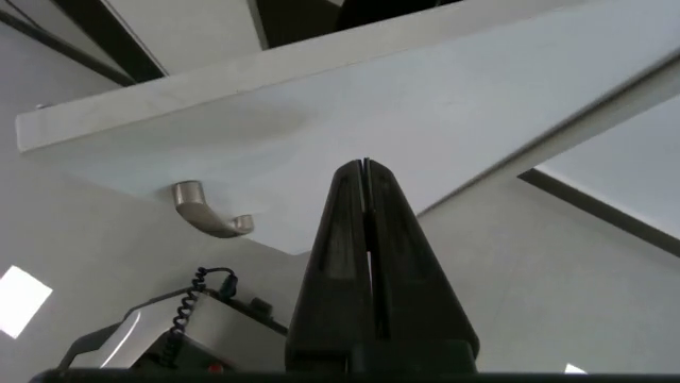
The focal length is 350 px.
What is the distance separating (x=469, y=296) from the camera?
2.579 feet

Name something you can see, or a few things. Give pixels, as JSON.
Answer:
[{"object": "handle", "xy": [209, 213]}, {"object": "coiled cable", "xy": [181, 319]}]

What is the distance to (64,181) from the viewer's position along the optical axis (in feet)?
2.926
